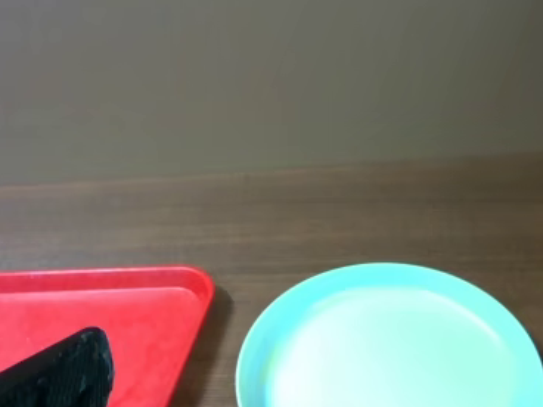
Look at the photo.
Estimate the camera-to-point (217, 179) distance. 63.6 cm
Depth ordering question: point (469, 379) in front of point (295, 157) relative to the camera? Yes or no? yes
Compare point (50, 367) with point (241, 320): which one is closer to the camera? point (50, 367)
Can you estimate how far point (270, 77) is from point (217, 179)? 15.0 cm
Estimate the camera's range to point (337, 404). 29.1 cm
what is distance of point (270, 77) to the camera 57.9 cm
